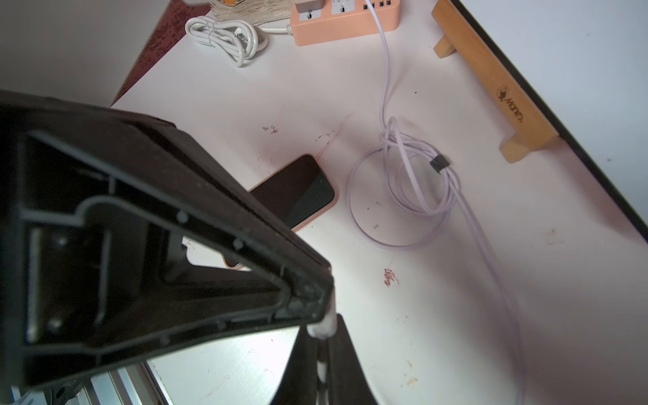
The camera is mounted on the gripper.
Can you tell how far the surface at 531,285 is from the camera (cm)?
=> 20.2 centimetres.
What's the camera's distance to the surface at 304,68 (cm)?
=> 34.9 centimetres.
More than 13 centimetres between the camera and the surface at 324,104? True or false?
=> True.
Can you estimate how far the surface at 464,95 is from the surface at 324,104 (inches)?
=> 6.9 inches.
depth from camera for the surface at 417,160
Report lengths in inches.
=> 10.3 inches.
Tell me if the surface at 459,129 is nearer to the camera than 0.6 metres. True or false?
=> True.
